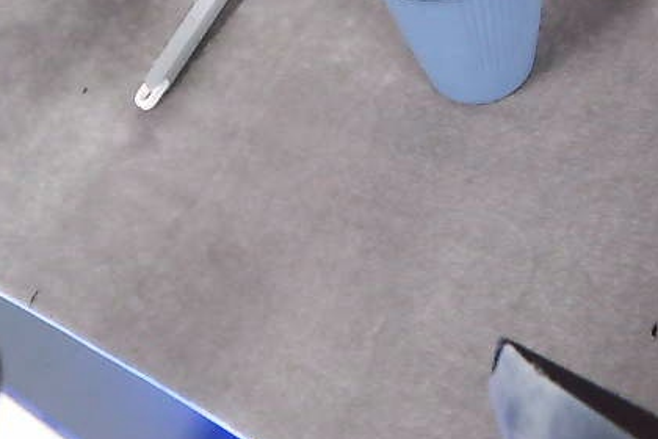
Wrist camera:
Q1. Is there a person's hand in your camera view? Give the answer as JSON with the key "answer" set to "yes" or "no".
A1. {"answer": "no"}

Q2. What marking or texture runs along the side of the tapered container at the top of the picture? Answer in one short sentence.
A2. It has fine ridges running up and down its side.

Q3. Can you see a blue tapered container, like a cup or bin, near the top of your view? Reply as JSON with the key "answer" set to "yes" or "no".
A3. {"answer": "yes"}

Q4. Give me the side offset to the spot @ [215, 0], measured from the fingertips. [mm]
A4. left by 23

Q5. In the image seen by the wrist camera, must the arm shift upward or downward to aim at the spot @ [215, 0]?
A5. up

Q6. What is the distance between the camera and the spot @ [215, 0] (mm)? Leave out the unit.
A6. 479

